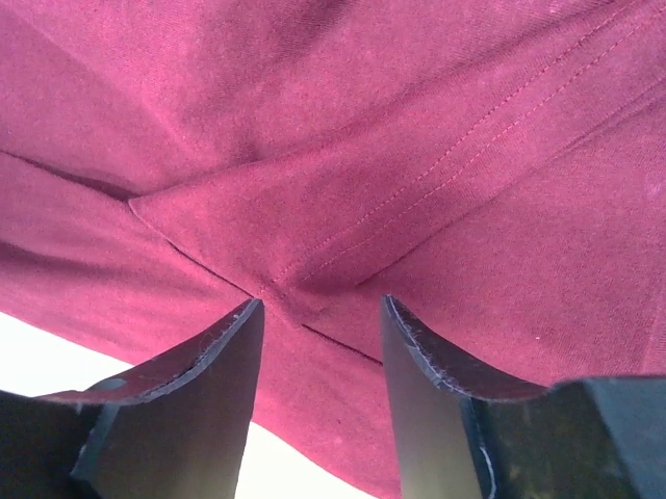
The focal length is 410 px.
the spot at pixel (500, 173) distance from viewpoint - 5.5in
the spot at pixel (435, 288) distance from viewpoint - 6.5in
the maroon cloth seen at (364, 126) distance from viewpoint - 5.7in
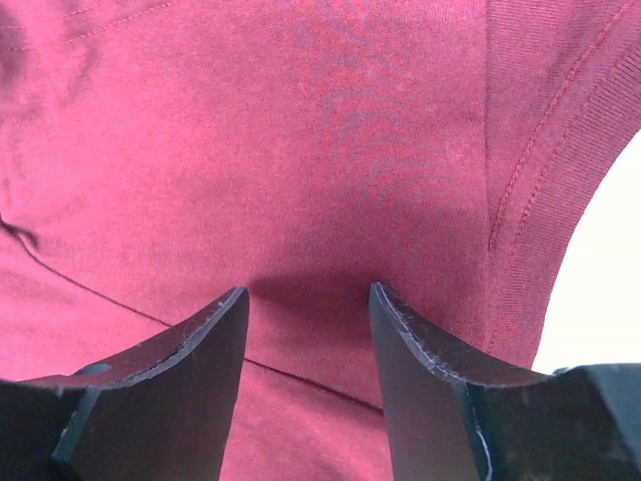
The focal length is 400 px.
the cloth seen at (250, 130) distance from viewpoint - 5.6in
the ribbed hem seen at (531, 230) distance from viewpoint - 4.9in
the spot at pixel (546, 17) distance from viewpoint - 4.4in
